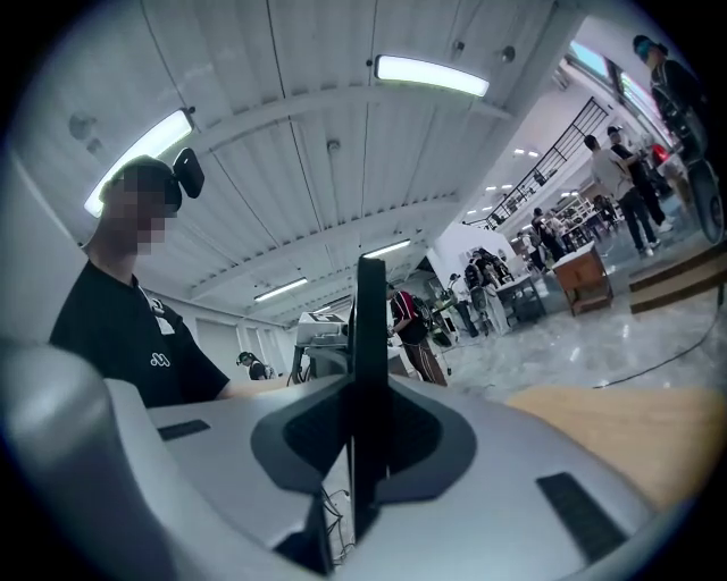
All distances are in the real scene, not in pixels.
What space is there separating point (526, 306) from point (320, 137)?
11.348 feet

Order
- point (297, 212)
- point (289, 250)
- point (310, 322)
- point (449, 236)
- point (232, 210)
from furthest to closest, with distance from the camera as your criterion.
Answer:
point (449, 236), point (289, 250), point (297, 212), point (232, 210), point (310, 322)

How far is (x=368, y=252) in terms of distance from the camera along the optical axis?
3.094 meters

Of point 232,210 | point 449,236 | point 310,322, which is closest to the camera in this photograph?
point 310,322

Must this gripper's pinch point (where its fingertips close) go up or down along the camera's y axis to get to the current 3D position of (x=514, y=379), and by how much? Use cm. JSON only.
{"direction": "down", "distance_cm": 72.7}

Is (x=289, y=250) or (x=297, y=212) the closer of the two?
(x=297, y=212)

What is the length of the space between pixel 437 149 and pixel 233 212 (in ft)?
7.736

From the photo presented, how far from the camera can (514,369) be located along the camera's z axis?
131.7 centimetres

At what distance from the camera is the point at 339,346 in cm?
20.6

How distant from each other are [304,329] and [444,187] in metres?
3.067

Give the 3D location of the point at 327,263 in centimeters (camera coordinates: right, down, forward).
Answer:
(-78.3, -56.0, 315.8)

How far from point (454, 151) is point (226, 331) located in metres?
4.804

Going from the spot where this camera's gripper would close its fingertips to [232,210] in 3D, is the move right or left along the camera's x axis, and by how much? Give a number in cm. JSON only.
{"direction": "left", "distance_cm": 133.3}

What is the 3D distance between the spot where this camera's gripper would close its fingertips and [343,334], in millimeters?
108

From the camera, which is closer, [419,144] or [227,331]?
[419,144]

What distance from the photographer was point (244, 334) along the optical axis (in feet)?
10.281

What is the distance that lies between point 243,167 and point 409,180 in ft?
6.195

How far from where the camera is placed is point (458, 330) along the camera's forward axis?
11.789ft

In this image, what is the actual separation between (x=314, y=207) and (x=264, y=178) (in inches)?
26.35

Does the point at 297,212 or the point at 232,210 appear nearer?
the point at 232,210

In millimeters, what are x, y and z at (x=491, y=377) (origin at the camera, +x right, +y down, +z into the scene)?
(1252, 863, 1440)

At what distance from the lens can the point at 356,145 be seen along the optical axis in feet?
4.249

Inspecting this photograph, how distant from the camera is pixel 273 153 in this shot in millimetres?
1053

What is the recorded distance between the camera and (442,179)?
217.4 centimetres

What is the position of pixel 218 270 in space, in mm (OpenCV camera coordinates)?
(-2081, -316, 1914)

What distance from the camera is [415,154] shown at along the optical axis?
1609 millimetres

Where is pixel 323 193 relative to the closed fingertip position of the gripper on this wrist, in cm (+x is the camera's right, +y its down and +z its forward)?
(-49.6, -114.8, 158.0)
